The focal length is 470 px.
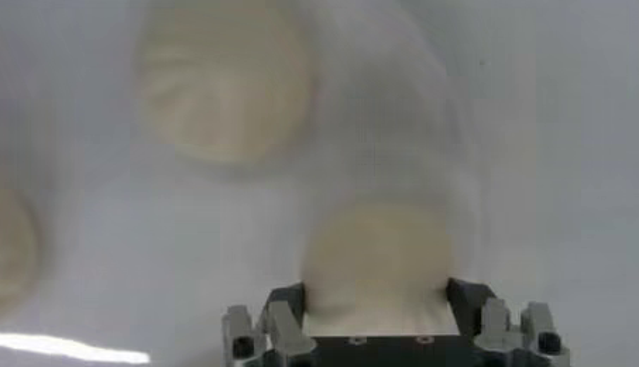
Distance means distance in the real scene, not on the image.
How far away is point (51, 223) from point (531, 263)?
0.26 m

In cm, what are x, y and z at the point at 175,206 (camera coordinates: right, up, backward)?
(-6.9, -1.1, -23.1)

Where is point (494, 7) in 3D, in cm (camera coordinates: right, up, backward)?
(10.5, 10.5, -26.9)

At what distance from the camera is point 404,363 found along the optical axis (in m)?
0.15

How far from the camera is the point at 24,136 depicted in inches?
8.51

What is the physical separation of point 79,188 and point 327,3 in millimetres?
147

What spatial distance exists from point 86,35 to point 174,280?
0.392 ft

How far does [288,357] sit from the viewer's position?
148 millimetres

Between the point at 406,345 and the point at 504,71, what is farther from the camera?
the point at 504,71

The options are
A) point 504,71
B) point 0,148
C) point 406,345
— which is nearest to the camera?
point 406,345

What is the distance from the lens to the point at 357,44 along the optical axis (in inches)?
9.30

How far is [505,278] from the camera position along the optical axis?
0.909ft

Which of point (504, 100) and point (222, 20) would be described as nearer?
point (222, 20)

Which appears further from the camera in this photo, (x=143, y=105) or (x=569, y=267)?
(x=569, y=267)

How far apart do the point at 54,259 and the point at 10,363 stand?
50 millimetres

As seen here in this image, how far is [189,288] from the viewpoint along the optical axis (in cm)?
23.3

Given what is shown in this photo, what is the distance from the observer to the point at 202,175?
0.23 metres

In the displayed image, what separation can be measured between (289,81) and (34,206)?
0.426 ft

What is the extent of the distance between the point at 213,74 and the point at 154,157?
49 mm

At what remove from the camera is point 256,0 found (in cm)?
22.9

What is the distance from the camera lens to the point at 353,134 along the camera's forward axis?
0.24 m

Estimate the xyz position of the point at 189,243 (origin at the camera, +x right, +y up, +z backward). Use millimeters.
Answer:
(-63, -29, -233)

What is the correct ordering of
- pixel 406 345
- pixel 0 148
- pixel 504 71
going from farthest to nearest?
pixel 504 71 > pixel 0 148 > pixel 406 345
